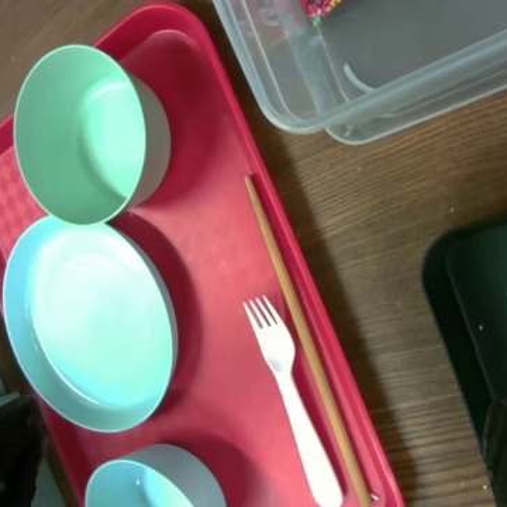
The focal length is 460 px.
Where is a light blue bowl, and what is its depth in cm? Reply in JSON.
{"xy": [172, 472], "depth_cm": 33.9}
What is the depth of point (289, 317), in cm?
31.1
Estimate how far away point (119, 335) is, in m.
0.38
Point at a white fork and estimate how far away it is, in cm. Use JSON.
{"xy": [272, 333], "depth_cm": 31.3}
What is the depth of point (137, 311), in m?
0.36
